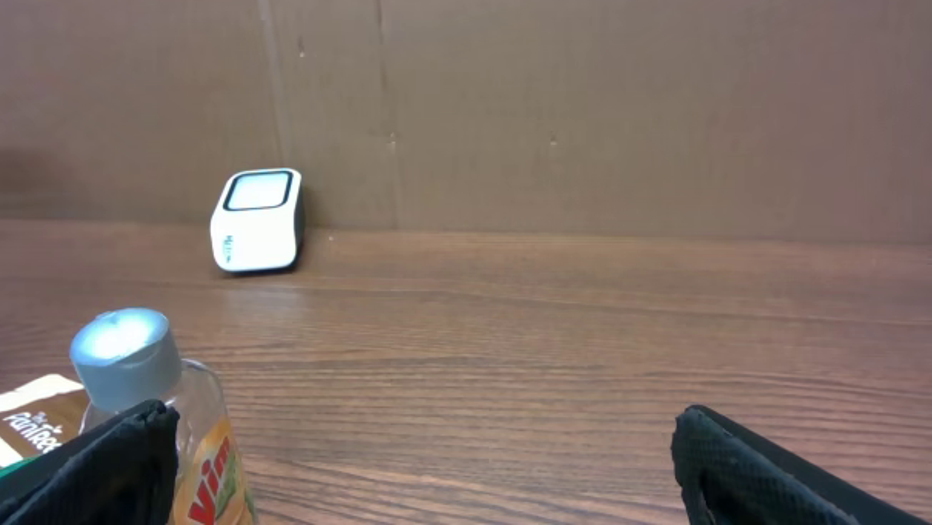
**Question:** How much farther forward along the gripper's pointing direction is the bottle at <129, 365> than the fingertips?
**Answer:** 6.2 cm

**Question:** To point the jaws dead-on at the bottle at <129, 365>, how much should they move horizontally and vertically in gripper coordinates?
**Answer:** left: 10.3 cm / down: 3.4 cm

